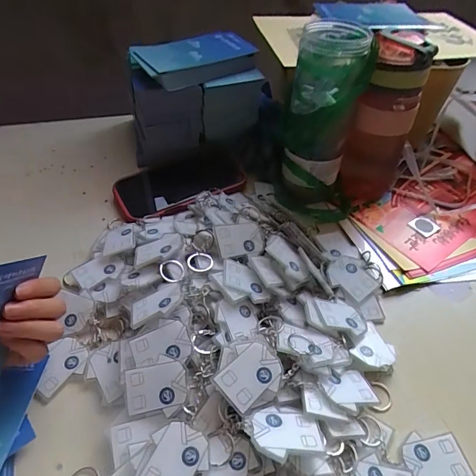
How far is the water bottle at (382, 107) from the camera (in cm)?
49.5
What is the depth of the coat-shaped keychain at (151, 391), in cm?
31.0
